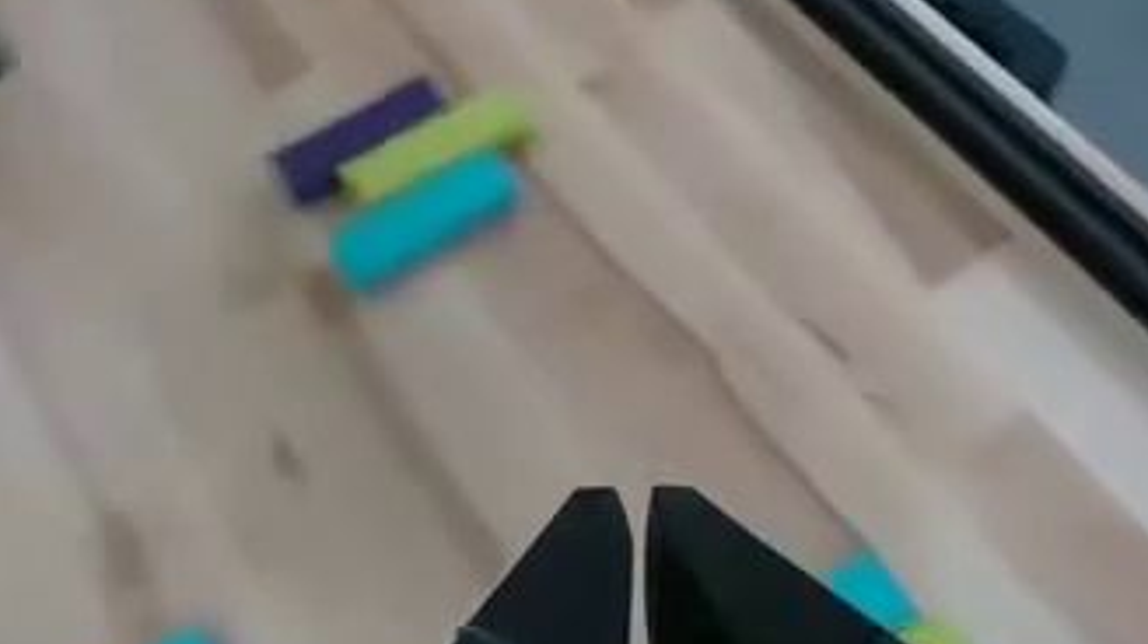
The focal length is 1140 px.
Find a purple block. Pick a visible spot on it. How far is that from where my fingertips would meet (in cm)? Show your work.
Where the fingertips would meet: pixel (657, 544), depth ≈ 10.9 cm
Purple block: pixel (309, 162), depth ≈ 46.8 cm
Ahead = object depth − fingertip depth = 46.8 − 10.9 = 35.9 cm
Right of the fingertips ≈ -10.8 cm
Down from the fingertips ≈ -9.5 cm
Distance = √(ahead² + right² + down²) = √(35.9² + (-10.8)² + (-9.5)²) = 38.7 cm
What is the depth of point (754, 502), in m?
0.39
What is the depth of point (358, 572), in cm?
39.7
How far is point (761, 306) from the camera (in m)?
0.42
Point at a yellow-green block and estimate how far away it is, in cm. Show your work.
Location: (488, 120)
Opposite edges: (344, 183), (525, 108)
Apparent size = √((525 − 344)² + (183 − 108)²) = 196 px
True size ≈ 7.9 cm
Distance = focal length × true size ÷ apparent size = 1140 × 7.9 ÷ 196 = 45.9 cm
